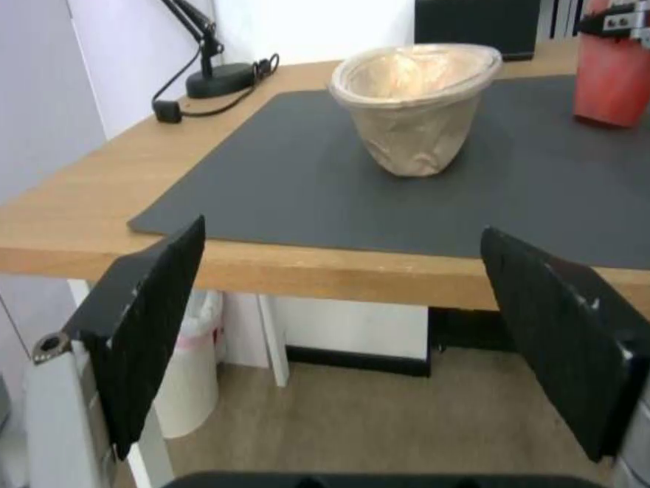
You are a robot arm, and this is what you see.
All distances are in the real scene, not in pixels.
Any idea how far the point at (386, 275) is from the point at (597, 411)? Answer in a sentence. Going straight from the point at (386, 275) to the point at (597, 411) covers 157mm.
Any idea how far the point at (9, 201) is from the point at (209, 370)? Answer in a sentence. Going straight from the point at (9, 201) to the point at (209, 370) covers 706mm.
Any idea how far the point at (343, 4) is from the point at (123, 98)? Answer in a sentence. Going straight from the point at (343, 4) to the point at (123, 98) covers 627mm.
